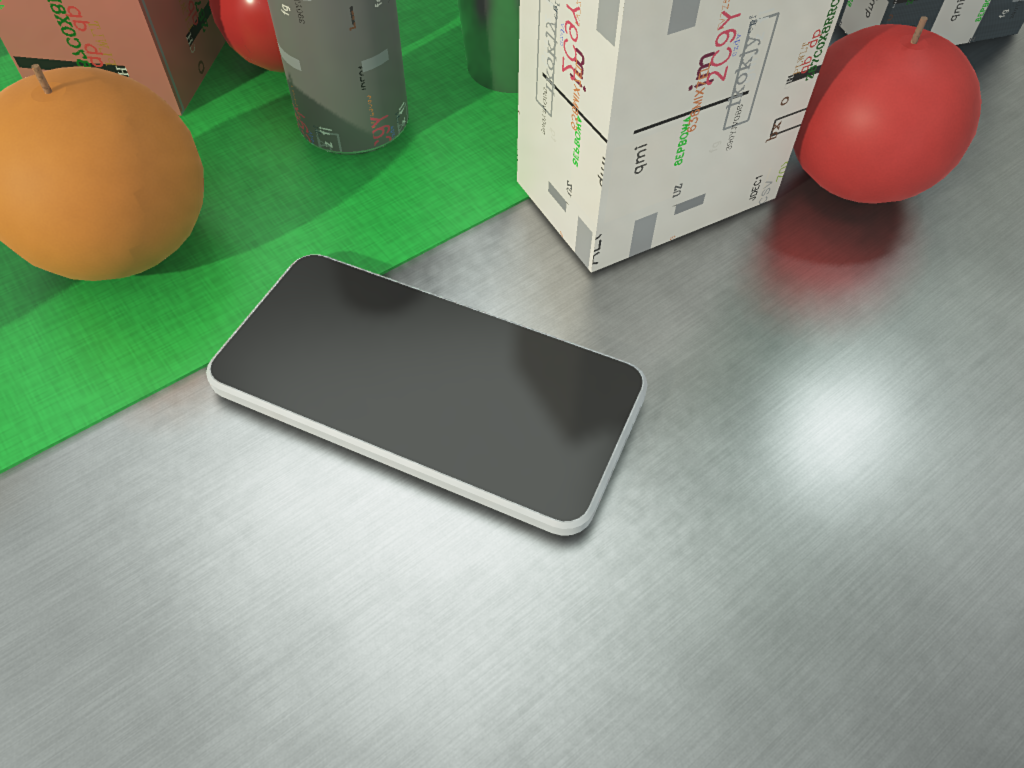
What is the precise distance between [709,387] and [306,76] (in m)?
0.21

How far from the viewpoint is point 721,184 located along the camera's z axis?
34.2 cm

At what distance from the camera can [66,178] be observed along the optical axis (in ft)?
0.93

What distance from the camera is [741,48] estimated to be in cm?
28.7

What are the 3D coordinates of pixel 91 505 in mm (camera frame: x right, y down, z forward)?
(-144, 42, 281)

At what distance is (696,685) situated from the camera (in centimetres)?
24.7

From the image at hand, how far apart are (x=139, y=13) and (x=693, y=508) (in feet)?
1.03

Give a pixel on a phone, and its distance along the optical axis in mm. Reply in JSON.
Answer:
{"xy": [435, 390], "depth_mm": 298}

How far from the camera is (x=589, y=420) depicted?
0.29 m

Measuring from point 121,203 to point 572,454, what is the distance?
0.18m

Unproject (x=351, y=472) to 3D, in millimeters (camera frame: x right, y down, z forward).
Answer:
(-57, 31, 289)

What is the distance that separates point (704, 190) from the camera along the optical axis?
33.9 centimetres

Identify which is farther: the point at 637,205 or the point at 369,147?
the point at 369,147

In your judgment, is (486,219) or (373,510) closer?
(373,510)

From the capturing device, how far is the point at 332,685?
246 millimetres

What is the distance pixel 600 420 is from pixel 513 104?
19.6 centimetres

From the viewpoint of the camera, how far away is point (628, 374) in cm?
30.3

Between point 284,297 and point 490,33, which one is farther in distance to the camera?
point 490,33
